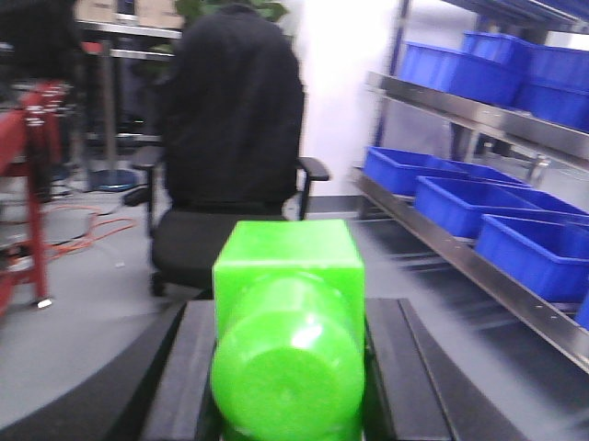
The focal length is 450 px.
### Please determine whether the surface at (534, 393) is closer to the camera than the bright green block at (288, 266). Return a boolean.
False

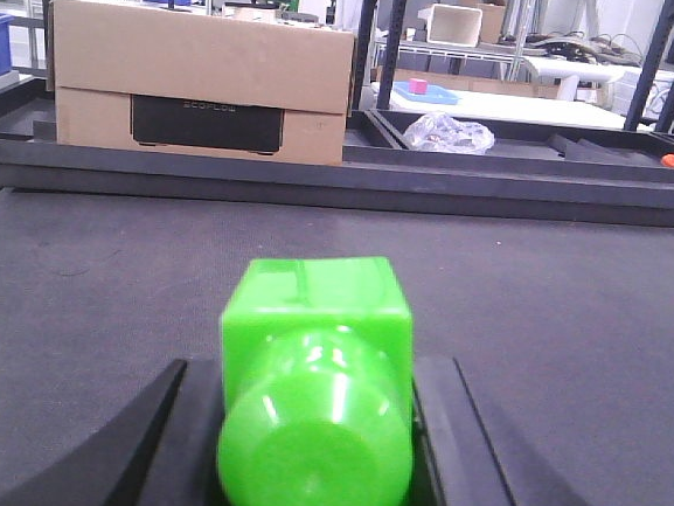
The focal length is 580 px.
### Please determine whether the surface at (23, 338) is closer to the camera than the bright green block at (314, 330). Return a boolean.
False

